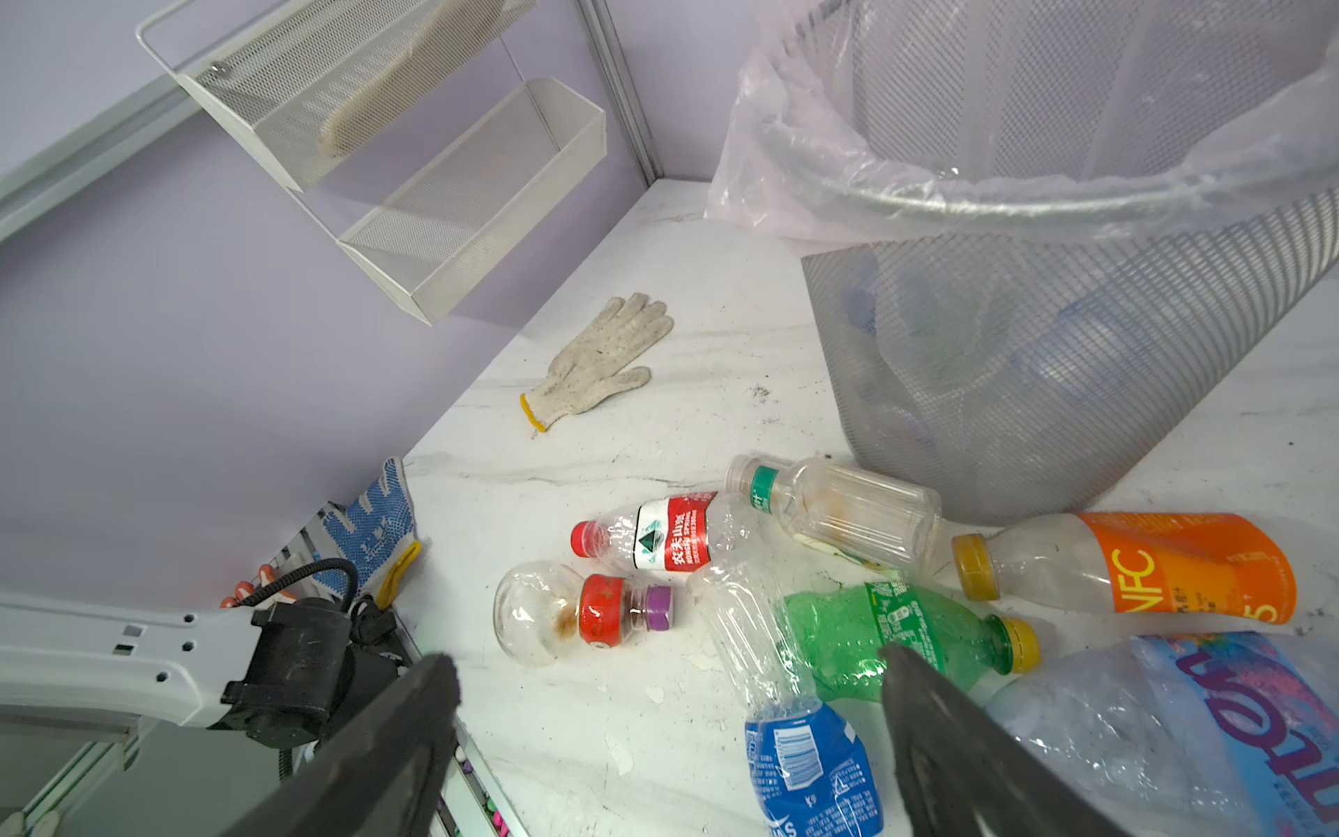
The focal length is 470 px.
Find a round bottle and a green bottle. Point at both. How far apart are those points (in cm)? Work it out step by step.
Round bottle: at (551, 612), depth ≈ 37.3 cm
Green bottle: at (855, 646), depth ≈ 29.7 cm
Gap across the image ≈ 21.0 cm
Depth gap = 37.3 - 29.7 = 7.6 cm
Distance = √(gap across the image² + depth gap²) = √(21.0² + 7.6²) = 22.3 cm
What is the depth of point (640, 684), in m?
0.379
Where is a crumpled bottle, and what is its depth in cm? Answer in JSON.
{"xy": [1194, 724], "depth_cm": 22.7}
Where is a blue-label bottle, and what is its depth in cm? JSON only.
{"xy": [811, 768], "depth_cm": 26.6}
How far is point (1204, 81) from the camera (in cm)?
25.6
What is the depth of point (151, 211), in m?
0.450
